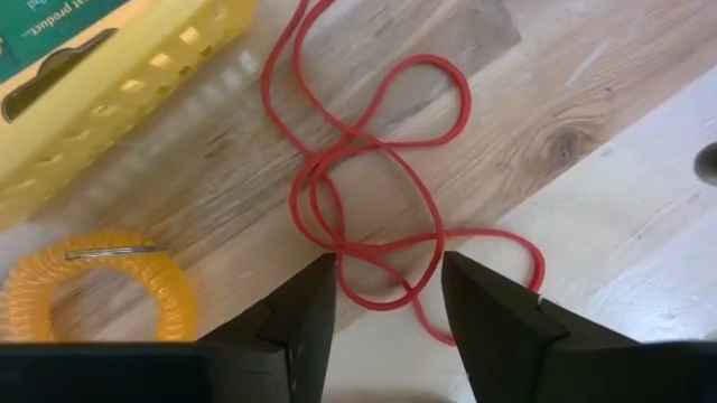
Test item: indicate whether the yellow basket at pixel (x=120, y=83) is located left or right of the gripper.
Left!
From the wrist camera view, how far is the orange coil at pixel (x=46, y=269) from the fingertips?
The gap is 3.7 in.
